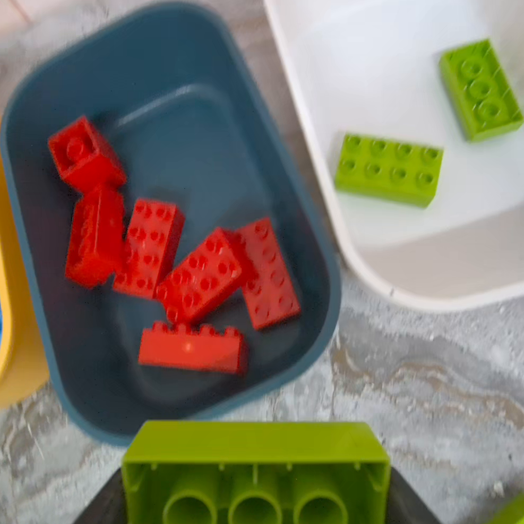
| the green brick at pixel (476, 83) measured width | 37mm |
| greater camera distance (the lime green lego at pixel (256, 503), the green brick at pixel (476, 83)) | the green brick |
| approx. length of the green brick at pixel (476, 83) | 67mm |
